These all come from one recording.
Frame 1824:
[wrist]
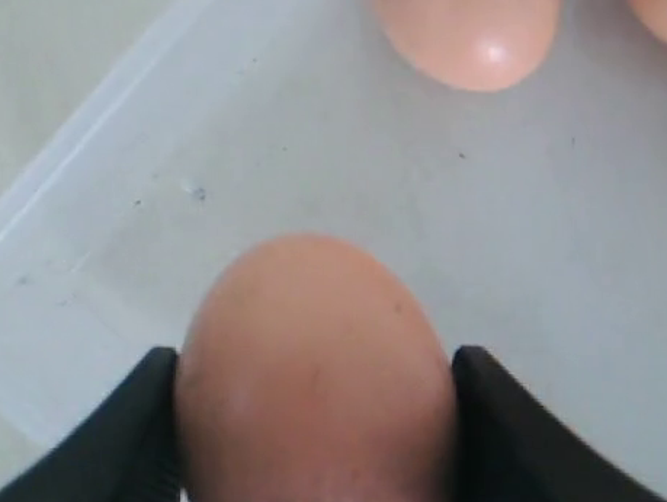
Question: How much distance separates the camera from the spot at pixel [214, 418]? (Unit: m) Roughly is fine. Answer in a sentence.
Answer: From where the picture was taken, the spot at pixel [214, 418] is about 0.10 meters away.

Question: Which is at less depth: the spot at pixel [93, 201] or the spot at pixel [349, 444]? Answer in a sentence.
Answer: Of the spot at pixel [93, 201] and the spot at pixel [349, 444], nearest the camera position is the spot at pixel [349, 444].

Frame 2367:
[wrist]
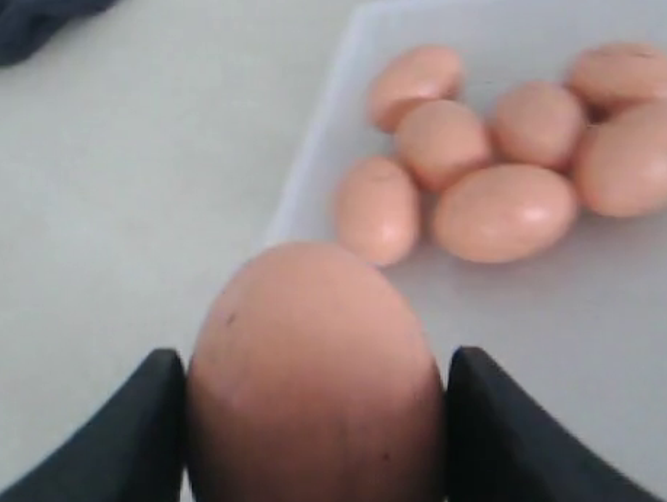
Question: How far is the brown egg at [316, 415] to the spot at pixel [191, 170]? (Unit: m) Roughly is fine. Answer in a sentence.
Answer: A straight line from the brown egg at [316, 415] to the spot at pixel [191, 170] would be 0.36 meters long.

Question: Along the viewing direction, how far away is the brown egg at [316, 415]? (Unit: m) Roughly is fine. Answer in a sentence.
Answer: The z-distance from the camera to the brown egg at [316, 415] is 0.10 meters.

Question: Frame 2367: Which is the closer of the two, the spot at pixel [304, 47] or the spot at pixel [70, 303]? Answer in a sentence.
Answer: Comparing the spot at pixel [304, 47] with the spot at pixel [70, 303], the nearer to the camera is the spot at pixel [70, 303].

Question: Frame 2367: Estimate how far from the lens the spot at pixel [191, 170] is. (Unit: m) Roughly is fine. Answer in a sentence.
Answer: The camera sees the spot at pixel [191, 170] at a depth of 0.44 meters.

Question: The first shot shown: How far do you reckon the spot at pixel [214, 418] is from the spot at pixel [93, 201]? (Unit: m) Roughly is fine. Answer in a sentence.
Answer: The segment joining the spot at pixel [214, 418] and the spot at pixel [93, 201] has a length of 0.13 meters.

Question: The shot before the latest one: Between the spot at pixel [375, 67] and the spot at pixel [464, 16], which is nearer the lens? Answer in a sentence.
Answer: Between the spot at pixel [464, 16] and the spot at pixel [375, 67], the one closer to the camera is the spot at pixel [464, 16].

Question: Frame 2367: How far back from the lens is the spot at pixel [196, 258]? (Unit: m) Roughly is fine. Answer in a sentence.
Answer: From where the picture was taken, the spot at pixel [196, 258] is about 0.39 meters away.

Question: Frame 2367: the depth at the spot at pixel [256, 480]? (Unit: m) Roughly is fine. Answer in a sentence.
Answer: From the lens, the spot at pixel [256, 480] is about 0.10 meters away.

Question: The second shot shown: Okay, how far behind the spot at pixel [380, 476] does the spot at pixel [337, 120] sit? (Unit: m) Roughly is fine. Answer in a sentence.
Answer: Relative to the camera, the spot at pixel [337, 120] is deeper than the spot at pixel [380, 476] by 0.33 meters.

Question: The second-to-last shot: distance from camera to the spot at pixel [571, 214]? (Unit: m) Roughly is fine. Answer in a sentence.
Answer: The camera sees the spot at pixel [571, 214] at a depth of 0.21 meters.

